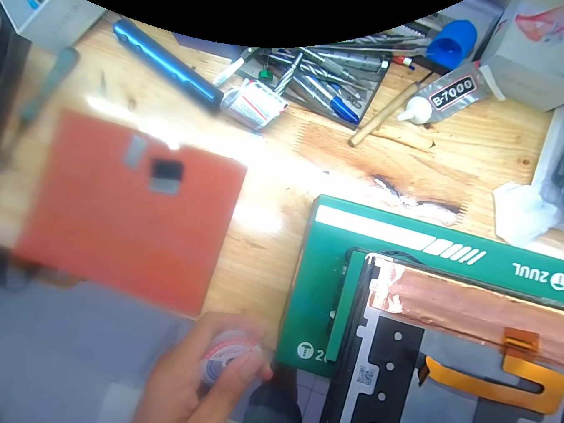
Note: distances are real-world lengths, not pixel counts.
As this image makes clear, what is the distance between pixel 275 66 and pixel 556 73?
0.293 m

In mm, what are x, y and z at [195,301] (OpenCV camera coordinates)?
(-107, 111, 299)

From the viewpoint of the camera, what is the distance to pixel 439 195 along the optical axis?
29.2 cm

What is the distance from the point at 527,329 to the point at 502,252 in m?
0.068

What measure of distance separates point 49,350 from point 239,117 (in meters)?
1.549

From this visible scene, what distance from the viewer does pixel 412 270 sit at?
0.160 m

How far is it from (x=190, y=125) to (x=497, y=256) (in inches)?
13.59

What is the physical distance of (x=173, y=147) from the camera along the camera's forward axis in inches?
11.80

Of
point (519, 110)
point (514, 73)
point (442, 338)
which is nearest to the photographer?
point (442, 338)

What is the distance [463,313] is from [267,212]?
207 mm

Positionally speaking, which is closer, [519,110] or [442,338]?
[442,338]

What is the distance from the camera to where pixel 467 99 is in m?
0.286

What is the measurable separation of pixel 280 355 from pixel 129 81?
361 millimetres

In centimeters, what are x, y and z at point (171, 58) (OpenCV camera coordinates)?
(-12.9, -17.8, 28.3)

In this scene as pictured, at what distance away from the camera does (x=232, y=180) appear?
30.1 cm

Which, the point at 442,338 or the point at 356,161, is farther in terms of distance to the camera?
the point at 356,161

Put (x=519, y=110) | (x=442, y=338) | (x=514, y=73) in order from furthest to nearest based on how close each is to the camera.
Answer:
(x=519, y=110) > (x=514, y=73) > (x=442, y=338)

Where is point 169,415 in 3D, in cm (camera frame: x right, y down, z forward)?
(-6.7, 12.3, 14.6)

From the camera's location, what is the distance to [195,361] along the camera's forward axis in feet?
0.532

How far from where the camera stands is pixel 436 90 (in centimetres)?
29.1

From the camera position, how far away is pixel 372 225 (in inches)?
7.98

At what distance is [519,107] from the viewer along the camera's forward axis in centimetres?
28.8
